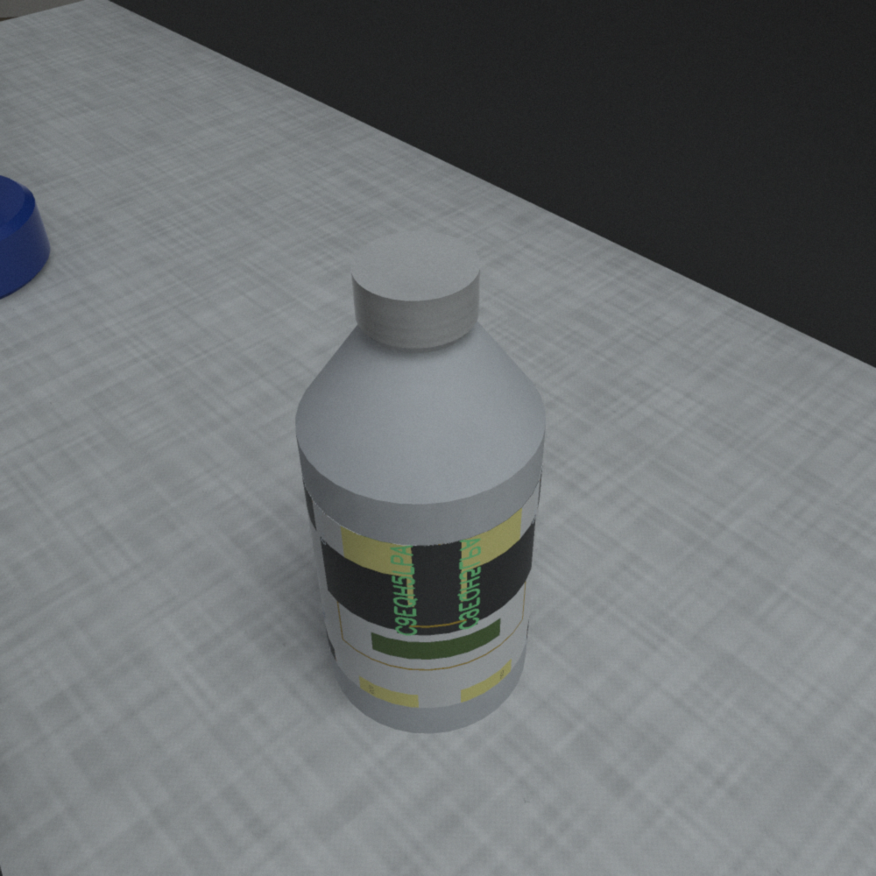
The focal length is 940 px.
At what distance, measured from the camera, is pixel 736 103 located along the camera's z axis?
41.5cm

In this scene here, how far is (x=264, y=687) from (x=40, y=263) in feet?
0.960

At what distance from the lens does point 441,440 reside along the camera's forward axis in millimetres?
221

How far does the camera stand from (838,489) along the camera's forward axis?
0.370 m

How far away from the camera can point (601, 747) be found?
0.289 metres

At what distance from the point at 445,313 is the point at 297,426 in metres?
0.056

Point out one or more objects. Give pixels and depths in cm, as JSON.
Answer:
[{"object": "bottle", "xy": [422, 491], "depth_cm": 22.3}]

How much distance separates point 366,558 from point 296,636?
3.67 inches

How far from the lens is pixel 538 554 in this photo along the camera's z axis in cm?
34.7

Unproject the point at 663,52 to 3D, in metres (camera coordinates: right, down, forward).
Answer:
(0.104, -0.178, 0.430)

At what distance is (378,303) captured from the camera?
20.9cm

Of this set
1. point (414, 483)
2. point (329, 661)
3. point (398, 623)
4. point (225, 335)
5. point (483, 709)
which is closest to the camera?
point (414, 483)

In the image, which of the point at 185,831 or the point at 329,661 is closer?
the point at 185,831

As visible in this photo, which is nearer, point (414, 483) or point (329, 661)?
point (414, 483)

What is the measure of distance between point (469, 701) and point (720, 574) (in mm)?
111

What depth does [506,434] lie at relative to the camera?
22.9cm

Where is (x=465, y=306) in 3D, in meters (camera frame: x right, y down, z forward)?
(0.006, -0.030, 0.213)

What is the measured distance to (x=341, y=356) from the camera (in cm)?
23.2
